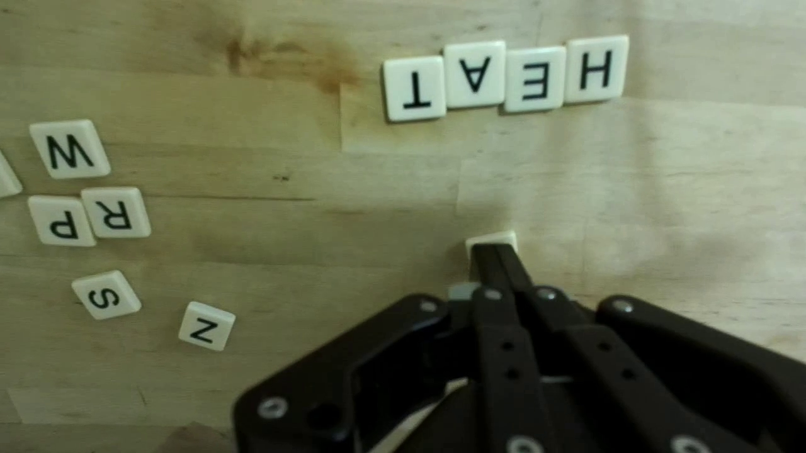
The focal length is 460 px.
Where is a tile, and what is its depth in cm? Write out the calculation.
Location: (65, 139)
Edge pixels: (38, 152), (103, 147)
Size in the image = √((103 - 38)² + (152 - 147)²) = 65 px
Actual size ≈ 2.0 cm
Depth = focal length × actual size / size in the image = 460 × 2.0 / 65 = 14.2 cm
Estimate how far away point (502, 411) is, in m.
0.08
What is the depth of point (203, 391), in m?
0.21
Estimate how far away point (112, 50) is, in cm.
14.0
